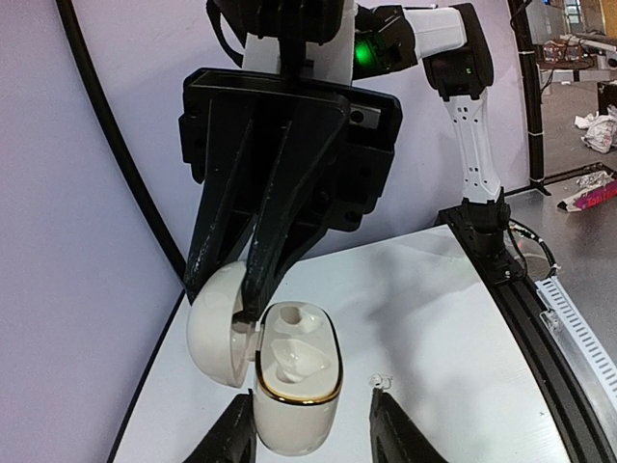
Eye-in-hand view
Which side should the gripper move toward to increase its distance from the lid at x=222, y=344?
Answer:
Right.
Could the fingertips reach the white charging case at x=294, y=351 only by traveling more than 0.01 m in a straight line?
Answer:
Yes.
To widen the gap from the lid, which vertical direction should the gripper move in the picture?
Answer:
Down.
